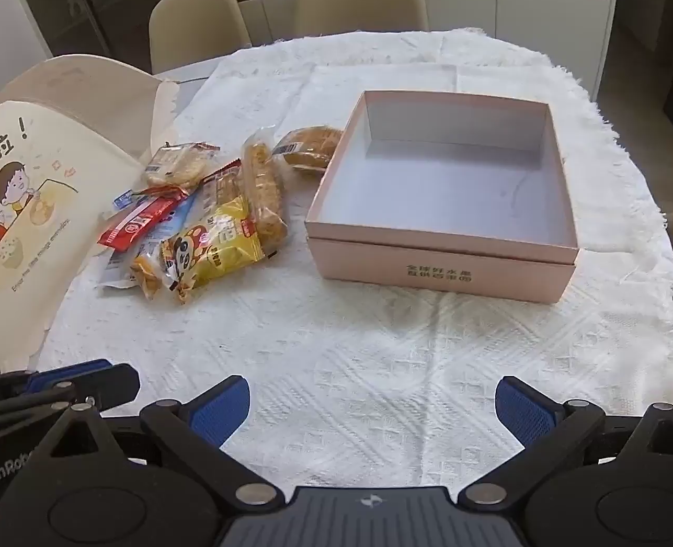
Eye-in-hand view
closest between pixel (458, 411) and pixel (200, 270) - pixel (458, 411)
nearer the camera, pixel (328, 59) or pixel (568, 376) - pixel (568, 376)
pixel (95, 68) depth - 58.6 centimeters
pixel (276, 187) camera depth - 39.2 centimeters
